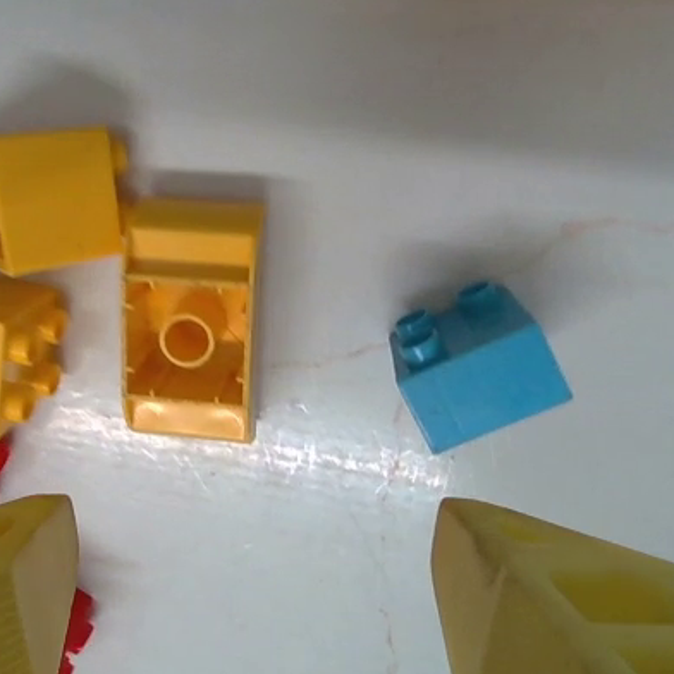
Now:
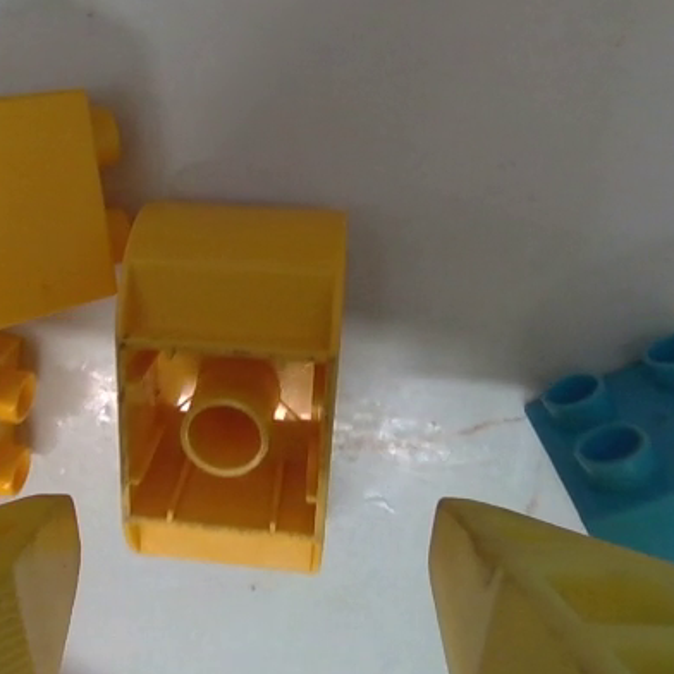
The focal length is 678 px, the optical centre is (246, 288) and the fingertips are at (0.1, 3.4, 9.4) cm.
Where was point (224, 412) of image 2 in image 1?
[187, 324]
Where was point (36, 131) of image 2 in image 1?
[77, 151]
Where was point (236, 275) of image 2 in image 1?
[194, 236]
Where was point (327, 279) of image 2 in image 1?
[250, 239]
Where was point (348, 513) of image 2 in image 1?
[275, 413]
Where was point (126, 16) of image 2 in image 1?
[129, 83]
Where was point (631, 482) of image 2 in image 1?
[422, 360]
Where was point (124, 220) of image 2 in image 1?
[127, 208]
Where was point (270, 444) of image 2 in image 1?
[218, 351]
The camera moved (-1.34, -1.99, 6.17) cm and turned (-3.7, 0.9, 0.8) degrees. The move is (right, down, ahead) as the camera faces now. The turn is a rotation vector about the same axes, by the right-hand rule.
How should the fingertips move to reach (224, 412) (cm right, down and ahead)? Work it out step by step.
Same point in image 1: (187, 324)
Lens distortion: small
Corrected for the turn = (187, 324) rotated by (3.7, -0.9, -0.8) degrees = (177, 281)
Shift in y = 281 - 412 = -131 px
Pixels from centre = 281 - 288 = -7 px
Depth = (focal length * move down - pixels from centre * move ahead) / shift = (678 * (-1.99) - (-7) * 6.17) / (-131) = (-1349.22 - (-43.19)) / (-131) = -1306.03 / (-131) = 10.0 cm
Right of the camera = (x - centre x) * depth / focal length = (224 - 246) * 10.0 / 678 = -0.3 cm
Down from the camera = (y - centre y) * depth / focal length = (412 - 288) * 10.0 / 678 = 1.8 cm
From the fingertips = (right, down, depth) - fingertips = (-0.3, 1.8, 10.0) - (0.1, 3.4, 9.4) = (-0.4, -1.6, 0.6) cm
Would the fingertips close on that exact spot? maybe
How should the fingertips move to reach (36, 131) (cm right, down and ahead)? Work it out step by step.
Same point in image 1: (77, 151)
Lens distortion: small
Corrected for the turn = (77, 151) rotated by (3.7, -0.9, -0.8) degrees = (61, 107)
Shift in x = 61 - 36 = 25 px
Pixels from centre = 61 - 246 = -185 px
Depth = (focal length * move right - pixels from centre * move ahead) / shift = (678 * (-1.34) - (-185) * 6.17) / 25 = (-908.52 - (-1141.45)) / 25 = 232.93 / 25 = 9.3 cm
Right of the camera = (x - centre x) * depth / focal length = (36 - 246) * 9.3 / 678 = -2.9 cm
Down from the camera = (y - centre y) * depth / focal length = (131 - 288) * 9.3 / 678 = -2.2 cm
From the fingertips = (right, down, depth) - fingertips = (-2.9, -2.2, 9.3) - (0.1, 3.4, 9.4) = (-3.0, -5.6, -0.1) cm
Would the fingertips close on that exact spot? no
